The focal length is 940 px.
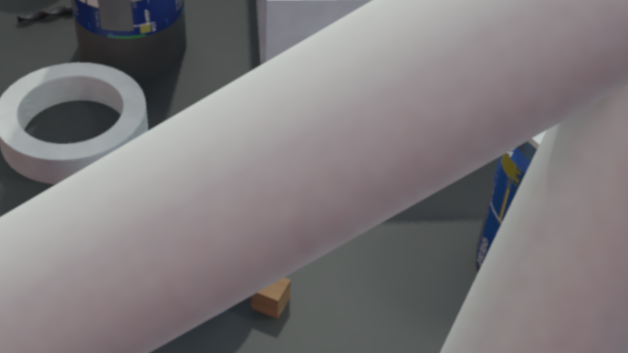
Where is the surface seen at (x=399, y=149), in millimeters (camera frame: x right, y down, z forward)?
(19, -6, 211)

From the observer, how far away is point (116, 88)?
0.693m

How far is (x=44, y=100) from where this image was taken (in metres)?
0.705

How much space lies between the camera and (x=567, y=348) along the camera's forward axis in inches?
10.16

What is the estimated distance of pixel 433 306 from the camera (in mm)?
592

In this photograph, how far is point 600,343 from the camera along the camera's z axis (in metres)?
0.258

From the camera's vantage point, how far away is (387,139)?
21.1 centimetres

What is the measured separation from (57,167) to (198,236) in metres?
0.454

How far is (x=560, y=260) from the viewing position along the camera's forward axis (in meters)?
0.251

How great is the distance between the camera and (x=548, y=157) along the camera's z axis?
25.4 centimetres

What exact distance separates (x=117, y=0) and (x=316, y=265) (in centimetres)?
24.9

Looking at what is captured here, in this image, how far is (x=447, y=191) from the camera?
66.6 centimetres

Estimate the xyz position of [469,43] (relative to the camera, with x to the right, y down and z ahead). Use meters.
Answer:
(0.034, -0.029, 0.208)

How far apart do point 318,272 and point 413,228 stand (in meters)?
0.077

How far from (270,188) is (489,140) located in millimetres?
51

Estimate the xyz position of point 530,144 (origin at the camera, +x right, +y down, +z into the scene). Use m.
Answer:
(0.119, -0.018, 0.520)
